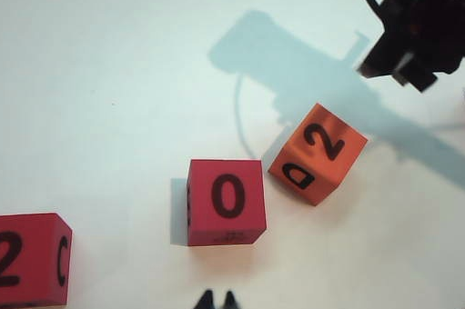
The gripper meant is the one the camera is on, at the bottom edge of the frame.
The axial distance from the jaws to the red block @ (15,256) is 0.112 metres.
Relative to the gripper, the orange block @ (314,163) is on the right.
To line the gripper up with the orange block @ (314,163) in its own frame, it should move 0.049 metres right and 0.081 metres down.
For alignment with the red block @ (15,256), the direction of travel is left.
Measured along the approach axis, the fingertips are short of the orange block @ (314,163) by 0.193 metres.
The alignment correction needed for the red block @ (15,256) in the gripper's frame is 0.132 metres left and 0.095 metres down.
